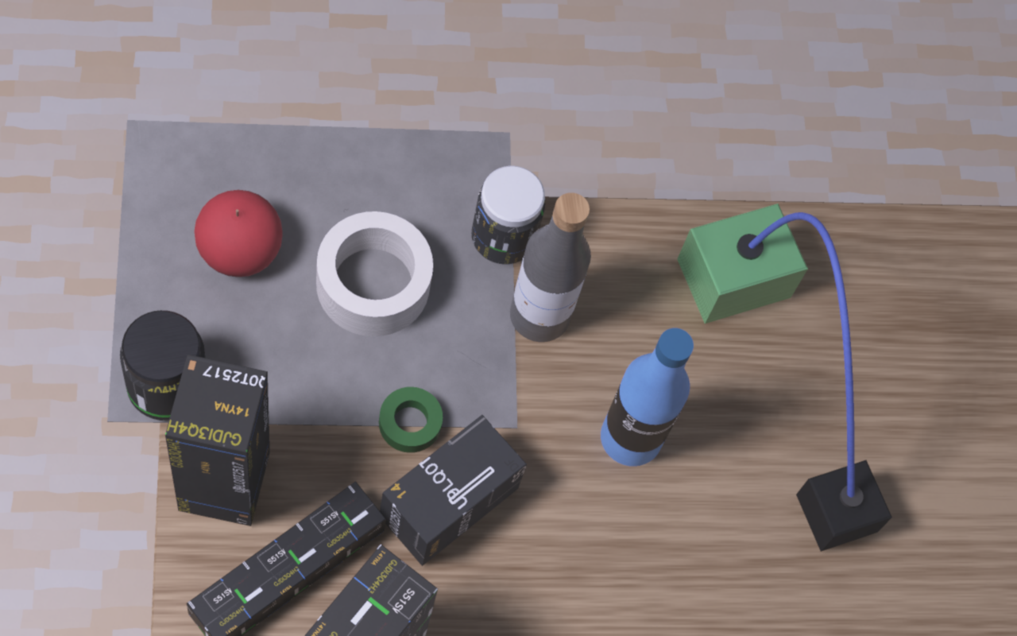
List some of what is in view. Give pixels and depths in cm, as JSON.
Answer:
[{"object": "jar", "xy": [157, 360], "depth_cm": 169.9}, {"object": "bottle", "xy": [552, 273], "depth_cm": 171.8}]

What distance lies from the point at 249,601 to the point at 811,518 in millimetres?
530

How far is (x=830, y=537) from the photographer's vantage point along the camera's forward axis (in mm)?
1762

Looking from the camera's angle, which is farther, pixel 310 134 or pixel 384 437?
pixel 310 134

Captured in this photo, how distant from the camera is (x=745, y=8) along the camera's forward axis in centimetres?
301.9

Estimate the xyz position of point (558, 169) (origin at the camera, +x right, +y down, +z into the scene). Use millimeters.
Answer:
(76, -223, 2868)

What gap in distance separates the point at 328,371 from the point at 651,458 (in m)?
0.318

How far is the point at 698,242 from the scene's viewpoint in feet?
6.017

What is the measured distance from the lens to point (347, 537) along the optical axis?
1716mm

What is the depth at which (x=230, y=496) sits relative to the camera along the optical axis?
167.9cm

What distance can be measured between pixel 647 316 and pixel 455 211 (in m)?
0.217

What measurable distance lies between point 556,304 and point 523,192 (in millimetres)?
116

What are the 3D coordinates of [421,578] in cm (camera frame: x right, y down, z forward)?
(-7.1, 21.2, 155.3)

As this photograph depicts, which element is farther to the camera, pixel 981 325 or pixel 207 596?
pixel 981 325

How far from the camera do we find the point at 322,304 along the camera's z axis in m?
1.836

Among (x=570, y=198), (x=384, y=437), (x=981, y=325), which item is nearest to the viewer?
(x=570, y=198)

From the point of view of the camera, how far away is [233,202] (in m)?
1.795

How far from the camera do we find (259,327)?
1828mm
